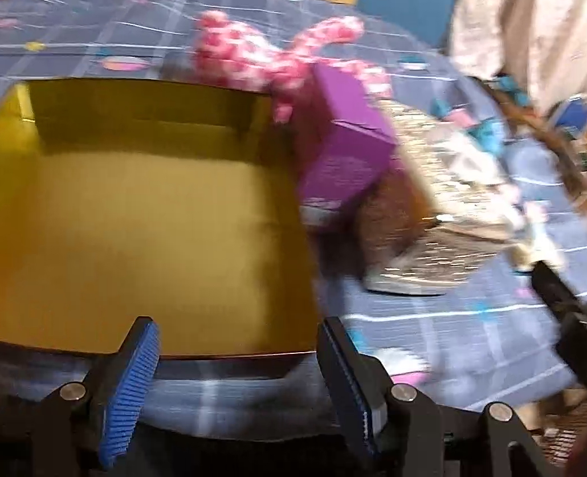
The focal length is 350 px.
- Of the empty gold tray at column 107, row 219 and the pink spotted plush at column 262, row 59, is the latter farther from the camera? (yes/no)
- yes
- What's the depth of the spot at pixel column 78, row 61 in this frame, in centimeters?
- ~37.7 cm
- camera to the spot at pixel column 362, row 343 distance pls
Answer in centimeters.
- ~25.9 cm
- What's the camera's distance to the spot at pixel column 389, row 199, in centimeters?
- ~26.9 cm
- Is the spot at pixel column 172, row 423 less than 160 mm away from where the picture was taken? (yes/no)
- no
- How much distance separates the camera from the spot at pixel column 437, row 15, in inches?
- ~38.6 in
